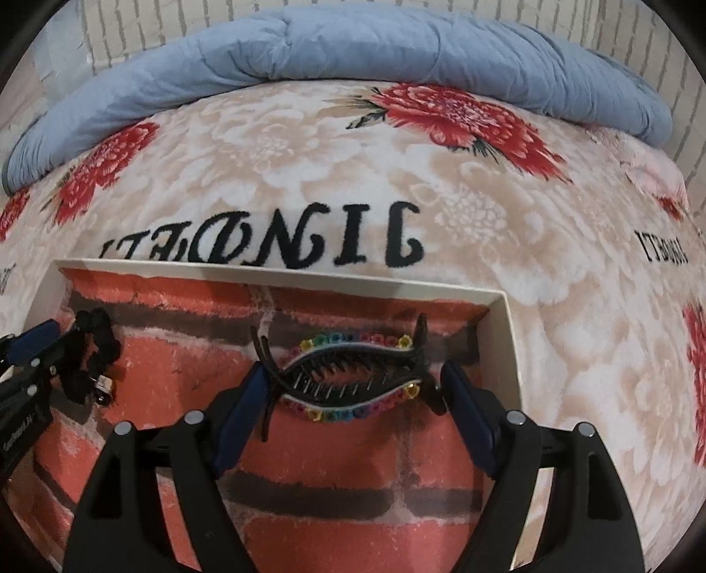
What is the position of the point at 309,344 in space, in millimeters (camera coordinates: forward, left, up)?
(116, 19, -24)

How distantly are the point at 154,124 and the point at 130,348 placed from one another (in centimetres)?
41.9

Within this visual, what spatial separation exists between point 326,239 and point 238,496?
0.508ft

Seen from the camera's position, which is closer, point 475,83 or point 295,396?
point 295,396

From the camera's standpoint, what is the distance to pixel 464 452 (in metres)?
0.107

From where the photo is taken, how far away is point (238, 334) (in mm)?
133

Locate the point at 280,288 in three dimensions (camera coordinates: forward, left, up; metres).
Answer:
(0.128, 0.035, 0.000)

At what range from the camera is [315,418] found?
0.325 feet

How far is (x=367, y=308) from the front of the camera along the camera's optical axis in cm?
13.3

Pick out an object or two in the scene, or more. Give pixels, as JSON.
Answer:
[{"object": "brick-papered wall", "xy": [132, 26]}, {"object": "blue quilt", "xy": [335, 48]}]

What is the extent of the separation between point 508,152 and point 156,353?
36.3 cm

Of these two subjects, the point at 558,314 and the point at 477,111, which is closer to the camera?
the point at 558,314

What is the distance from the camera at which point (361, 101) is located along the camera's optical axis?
0.295 m

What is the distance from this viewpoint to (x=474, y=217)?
18.0cm

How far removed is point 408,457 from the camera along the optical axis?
0.349ft

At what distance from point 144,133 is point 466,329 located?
51.7 cm

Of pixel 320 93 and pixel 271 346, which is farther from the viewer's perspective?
pixel 320 93

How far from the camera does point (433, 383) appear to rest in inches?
4.06
